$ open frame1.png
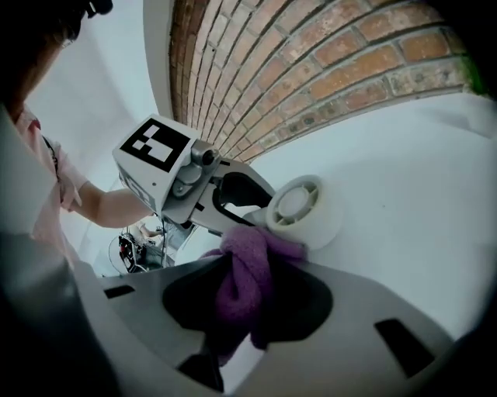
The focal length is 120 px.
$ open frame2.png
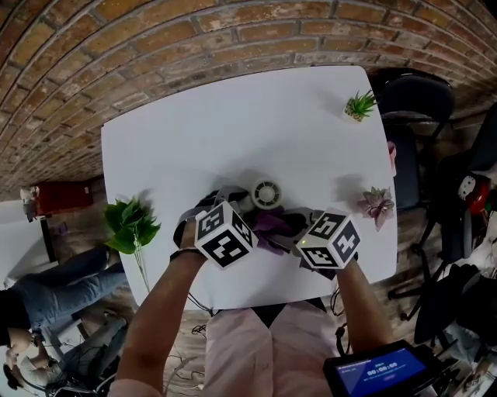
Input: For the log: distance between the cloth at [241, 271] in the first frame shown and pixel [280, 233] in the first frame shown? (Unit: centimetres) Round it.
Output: Close to 4 centimeters.
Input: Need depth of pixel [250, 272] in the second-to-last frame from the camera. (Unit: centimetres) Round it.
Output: Maybe 8 centimeters.
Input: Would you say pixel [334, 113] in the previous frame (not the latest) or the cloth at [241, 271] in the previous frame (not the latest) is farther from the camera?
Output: Pixel [334, 113] in the previous frame (not the latest) is the more distant one.
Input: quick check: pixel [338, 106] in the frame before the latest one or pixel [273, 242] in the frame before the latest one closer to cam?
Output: Pixel [273, 242] in the frame before the latest one is closer to the camera.
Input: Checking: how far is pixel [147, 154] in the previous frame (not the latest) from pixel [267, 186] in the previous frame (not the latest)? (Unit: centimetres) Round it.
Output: Straight line: 14 centimeters.
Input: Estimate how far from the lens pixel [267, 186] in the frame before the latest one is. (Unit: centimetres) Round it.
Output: I'd say 16 centimeters.
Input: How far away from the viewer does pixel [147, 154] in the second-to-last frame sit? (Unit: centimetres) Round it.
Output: Somewhere near 8 centimeters.
